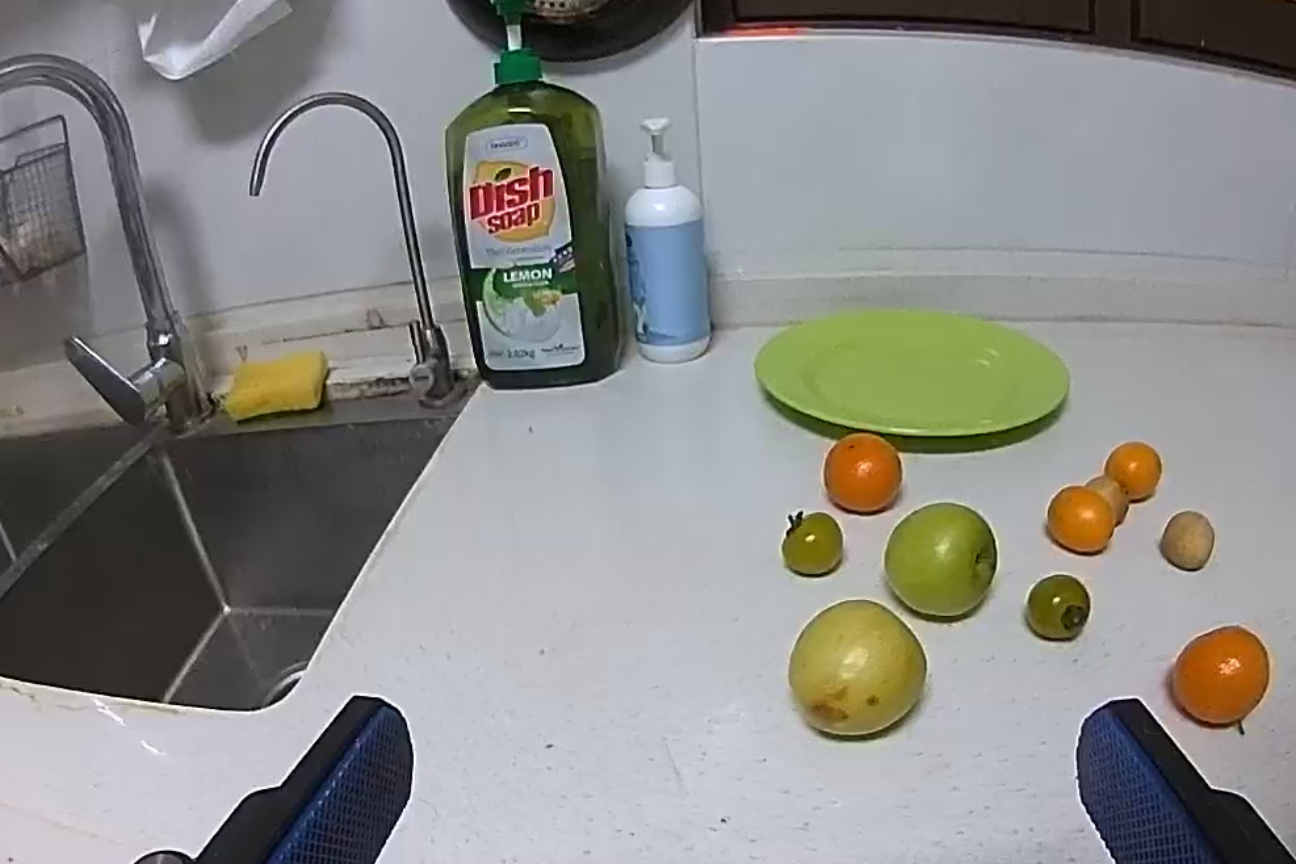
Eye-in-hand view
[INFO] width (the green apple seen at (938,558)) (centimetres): 5.0
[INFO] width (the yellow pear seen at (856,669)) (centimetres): 5.0
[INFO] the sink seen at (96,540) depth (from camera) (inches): 20.1
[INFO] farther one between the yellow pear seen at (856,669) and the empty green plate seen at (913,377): empty green plate
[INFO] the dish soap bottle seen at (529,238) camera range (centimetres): 53.0
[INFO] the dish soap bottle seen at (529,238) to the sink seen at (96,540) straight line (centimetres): 44.7
